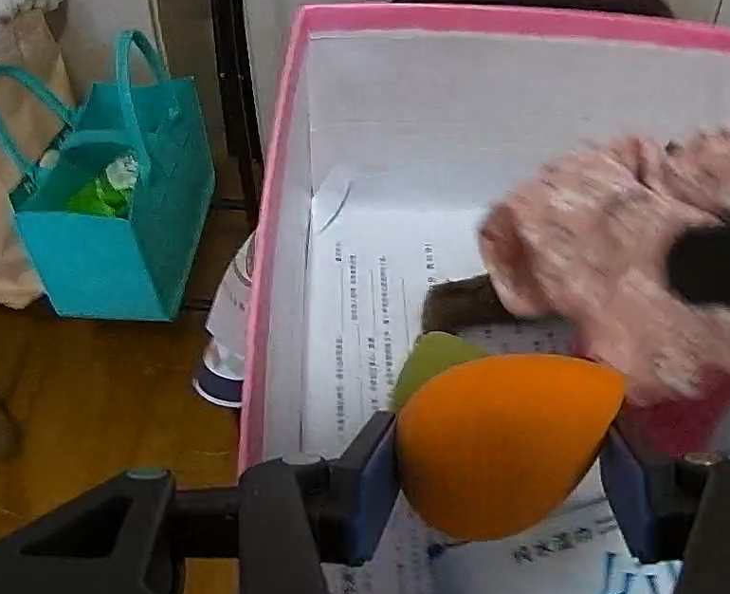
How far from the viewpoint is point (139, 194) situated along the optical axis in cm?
79.2

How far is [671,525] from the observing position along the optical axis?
95mm

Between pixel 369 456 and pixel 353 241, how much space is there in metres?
0.20

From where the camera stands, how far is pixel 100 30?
1.03 metres

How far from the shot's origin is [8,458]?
0.99 m

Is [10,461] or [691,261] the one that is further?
[10,461]

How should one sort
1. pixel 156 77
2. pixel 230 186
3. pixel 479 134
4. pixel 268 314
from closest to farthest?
pixel 268 314 → pixel 479 134 → pixel 156 77 → pixel 230 186

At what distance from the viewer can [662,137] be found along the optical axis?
0.29 metres

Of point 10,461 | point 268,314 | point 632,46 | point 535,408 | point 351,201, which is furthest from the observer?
point 10,461

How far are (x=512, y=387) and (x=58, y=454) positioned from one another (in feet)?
3.38

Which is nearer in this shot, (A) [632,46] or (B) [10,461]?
(A) [632,46]

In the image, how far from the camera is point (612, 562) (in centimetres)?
21.9

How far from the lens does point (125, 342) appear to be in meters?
1.12

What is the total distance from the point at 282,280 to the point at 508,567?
0.12 meters

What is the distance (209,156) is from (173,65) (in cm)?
22.0

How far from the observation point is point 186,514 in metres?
0.10

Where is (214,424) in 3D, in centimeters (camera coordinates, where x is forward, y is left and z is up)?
(102.0, 22.5, -18.7)

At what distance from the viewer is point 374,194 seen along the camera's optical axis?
319mm

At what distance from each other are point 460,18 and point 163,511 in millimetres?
220

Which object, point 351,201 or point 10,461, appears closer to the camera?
point 351,201

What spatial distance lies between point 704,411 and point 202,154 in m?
0.87

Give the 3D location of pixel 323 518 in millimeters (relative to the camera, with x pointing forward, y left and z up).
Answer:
(103, 7, -33)

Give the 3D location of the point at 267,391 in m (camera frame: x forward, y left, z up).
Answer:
(0.161, 0.023, -0.021)
